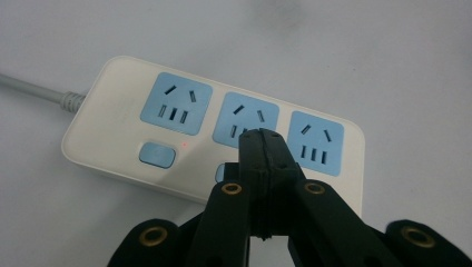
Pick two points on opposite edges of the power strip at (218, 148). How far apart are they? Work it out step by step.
Actual span ≈ 6.9 cm
Edges: (204, 202), (236, 88)
Apparent span = √((236 - 204)² + (202 - 88)²) = 118 px
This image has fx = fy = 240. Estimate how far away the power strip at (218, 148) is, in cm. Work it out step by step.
Distance = focal length × actual span / apparent span = 240 × 6.9 / 118 = 14.0 cm
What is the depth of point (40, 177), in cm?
14.4
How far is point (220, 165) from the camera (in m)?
0.131
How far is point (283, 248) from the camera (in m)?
0.147
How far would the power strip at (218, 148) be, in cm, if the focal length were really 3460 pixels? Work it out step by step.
Distance = focal length × actual span / apparent span = 3460 × 6.9 / 118 = 202.3 cm
